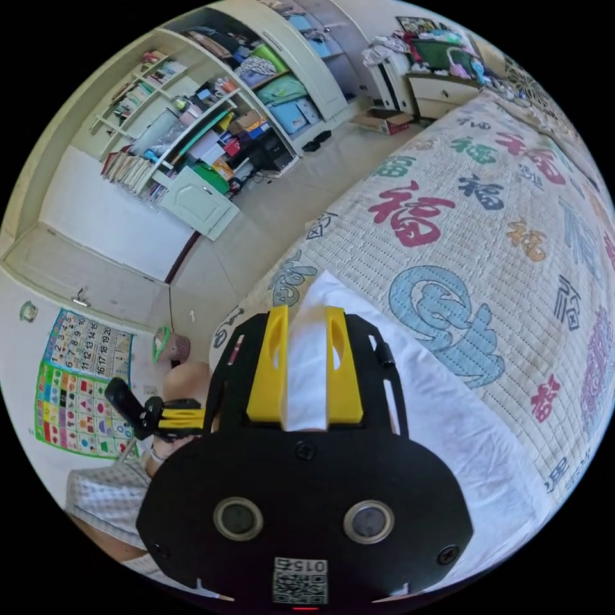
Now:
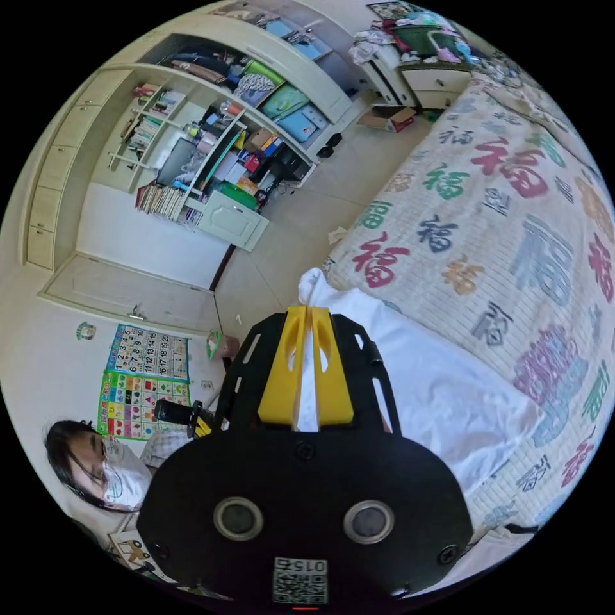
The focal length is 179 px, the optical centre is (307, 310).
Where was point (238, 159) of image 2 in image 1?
[219, 140]
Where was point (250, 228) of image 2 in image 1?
[218, 214]
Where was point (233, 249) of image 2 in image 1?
[196, 237]
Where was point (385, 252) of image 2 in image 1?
[419, 201]
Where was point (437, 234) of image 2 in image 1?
[483, 191]
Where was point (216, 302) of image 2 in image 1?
[170, 296]
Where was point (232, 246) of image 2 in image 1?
[195, 233]
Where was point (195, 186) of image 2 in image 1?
[167, 159]
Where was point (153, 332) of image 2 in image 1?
[95, 322]
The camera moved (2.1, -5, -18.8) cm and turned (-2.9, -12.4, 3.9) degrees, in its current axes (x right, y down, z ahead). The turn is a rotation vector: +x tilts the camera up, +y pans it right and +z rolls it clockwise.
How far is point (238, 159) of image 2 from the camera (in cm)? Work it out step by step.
Same point in image 1: (219, 140)
Lens distortion: too large to triangulate
Depth by eye ~ 132.8 cm
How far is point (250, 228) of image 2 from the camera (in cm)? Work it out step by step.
Same point in image 1: (218, 214)
Lens distortion: too large to triangulate
Depth by eye ~ 160.9 cm
